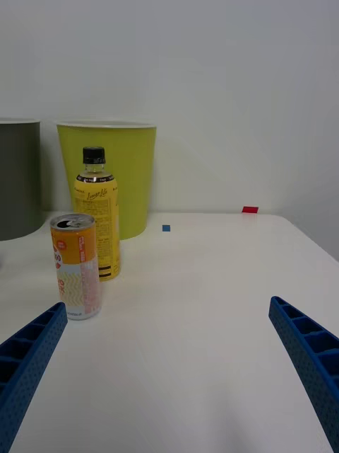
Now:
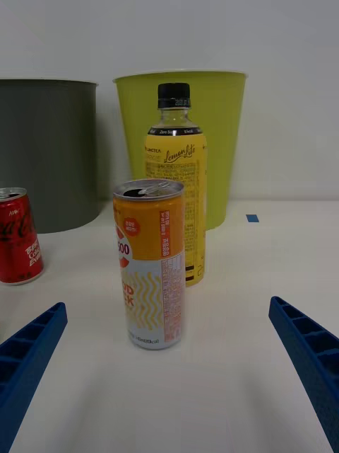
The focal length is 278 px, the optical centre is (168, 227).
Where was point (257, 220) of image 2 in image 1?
[169, 229]
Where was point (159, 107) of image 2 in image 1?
[84, 162]
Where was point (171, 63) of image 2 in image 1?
[103, 105]
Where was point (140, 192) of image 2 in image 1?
[67, 223]
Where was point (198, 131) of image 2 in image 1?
[110, 178]
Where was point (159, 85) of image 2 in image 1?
[84, 148]
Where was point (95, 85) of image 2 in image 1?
[39, 122]
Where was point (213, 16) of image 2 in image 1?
[136, 74]
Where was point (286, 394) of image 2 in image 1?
[153, 338]
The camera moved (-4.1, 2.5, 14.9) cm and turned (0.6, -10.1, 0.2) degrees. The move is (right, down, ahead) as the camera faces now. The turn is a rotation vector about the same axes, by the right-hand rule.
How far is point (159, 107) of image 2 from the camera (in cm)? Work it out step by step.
Same point in image 1: (84, 162)
Lens distortion: small
With the camera's turn undone = (84, 162) rotated by (-0.6, 10.1, -0.2) degrees = (135, 168)
Parallax in y = 168 - 107 = 61 px
Pixels from centre = 168 - 227 = -59 px
Depth = (focal length × move down - pixels from centre × move ahead) / parallax = (278 × 2.5 - (-59) × 14.9) / 61 = (695 - (-879.1)) / 61 = 1574.1 / 61 = 25.8 cm
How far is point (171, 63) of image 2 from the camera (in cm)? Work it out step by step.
Same point in image 1: (103, 105)
Lens distortion: small
With the camera's turn undone = (103, 105) rotated by (-0.6, 10.1, -0.2) degrees = (153, 112)
Parallax in y = 112 - 63 = 49 px
Pixels from centre = 112 - 227 = -115 px
Depth = (focal length × move down - pixels from centre × move ahead) / parallax = (278 × 2.5 - (-115) × 14.9) / 49 = (695 - (-1713.5)) / 49 = 2408.5 / 49 = 49.2 cm
